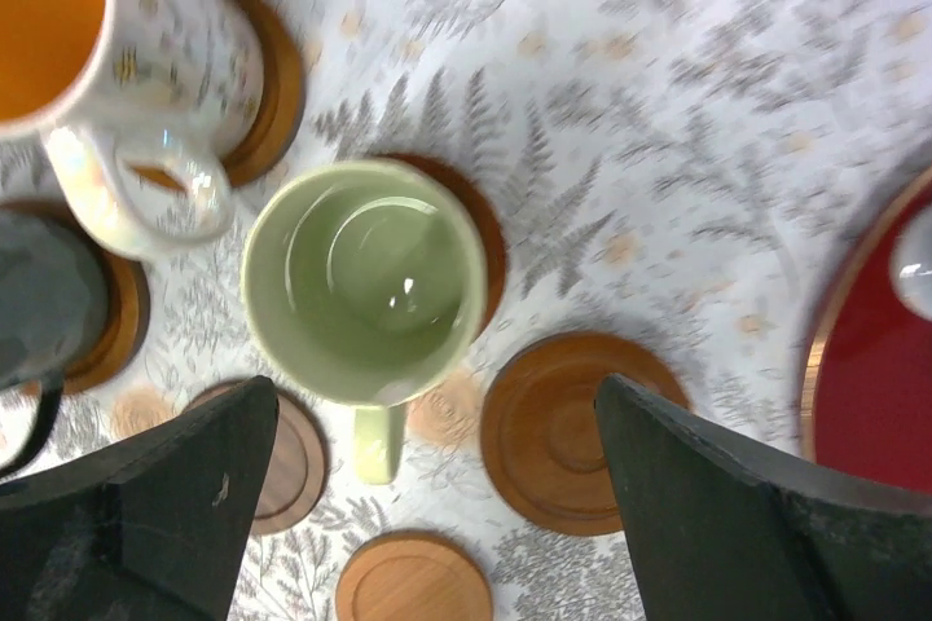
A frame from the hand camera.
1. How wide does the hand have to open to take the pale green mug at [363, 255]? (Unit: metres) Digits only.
0.085
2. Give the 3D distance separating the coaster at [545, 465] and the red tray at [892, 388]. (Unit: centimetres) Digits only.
17.9
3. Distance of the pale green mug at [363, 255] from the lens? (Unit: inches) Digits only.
11.2
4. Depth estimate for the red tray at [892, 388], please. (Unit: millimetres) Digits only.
281
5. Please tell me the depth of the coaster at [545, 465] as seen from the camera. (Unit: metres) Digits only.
0.294
